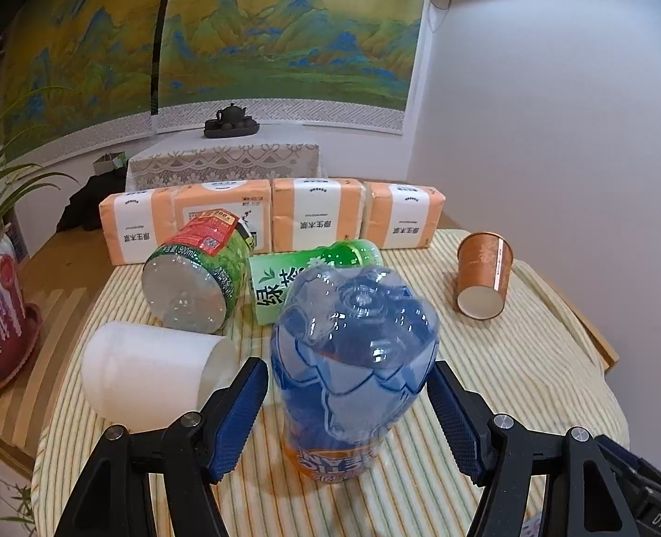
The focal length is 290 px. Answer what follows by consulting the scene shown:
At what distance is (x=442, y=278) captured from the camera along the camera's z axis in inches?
13.63

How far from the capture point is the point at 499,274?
10.24 inches

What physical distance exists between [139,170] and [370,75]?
1.30 meters

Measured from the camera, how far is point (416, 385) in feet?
0.29

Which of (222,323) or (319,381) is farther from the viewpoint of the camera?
(222,323)

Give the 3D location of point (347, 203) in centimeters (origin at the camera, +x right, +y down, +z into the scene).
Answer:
(2.1, -7.9, 34.1)

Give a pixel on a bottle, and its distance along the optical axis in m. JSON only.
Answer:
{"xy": [353, 363], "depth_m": 0.080}

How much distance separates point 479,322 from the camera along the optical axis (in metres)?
0.28

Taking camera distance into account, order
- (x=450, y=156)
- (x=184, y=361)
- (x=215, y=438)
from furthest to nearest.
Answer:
(x=450, y=156)
(x=184, y=361)
(x=215, y=438)

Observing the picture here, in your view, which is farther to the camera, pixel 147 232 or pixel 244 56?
pixel 244 56

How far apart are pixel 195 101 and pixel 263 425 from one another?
5.495 feet

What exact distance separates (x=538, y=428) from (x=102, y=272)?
532 millimetres

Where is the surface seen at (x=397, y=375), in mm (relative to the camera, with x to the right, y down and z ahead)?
(20, 32, 81)

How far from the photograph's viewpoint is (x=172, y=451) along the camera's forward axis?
55 millimetres

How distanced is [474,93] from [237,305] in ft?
4.58

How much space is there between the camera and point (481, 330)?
0.27 m

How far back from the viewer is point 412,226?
1.198 ft

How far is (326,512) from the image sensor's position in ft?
0.41
